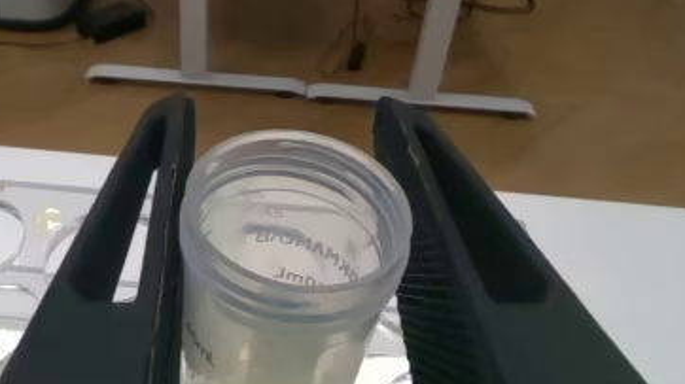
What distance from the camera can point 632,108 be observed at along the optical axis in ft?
5.88

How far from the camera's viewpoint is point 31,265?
21.3cm

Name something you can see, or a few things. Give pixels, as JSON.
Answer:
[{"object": "tube", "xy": [290, 271]}]

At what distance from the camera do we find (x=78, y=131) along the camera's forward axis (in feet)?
4.58

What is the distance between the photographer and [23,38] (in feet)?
5.57

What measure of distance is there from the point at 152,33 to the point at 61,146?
0.61 metres

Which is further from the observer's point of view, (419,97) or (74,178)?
(419,97)

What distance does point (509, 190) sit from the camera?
4.765 ft

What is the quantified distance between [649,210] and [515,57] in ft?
5.74

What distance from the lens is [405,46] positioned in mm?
1920

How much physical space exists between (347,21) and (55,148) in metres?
1.06

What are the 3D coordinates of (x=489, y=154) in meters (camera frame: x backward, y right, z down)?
(-1.544, 0.342, -0.093)

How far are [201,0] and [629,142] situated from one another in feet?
3.67

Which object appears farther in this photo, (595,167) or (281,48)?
(281,48)

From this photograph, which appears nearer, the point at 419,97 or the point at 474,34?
the point at 419,97

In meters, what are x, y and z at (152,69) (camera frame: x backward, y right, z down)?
(-1.589, -0.514, -0.332)

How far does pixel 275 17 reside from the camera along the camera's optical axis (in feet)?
6.49

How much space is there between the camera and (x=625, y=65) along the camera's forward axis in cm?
198.7
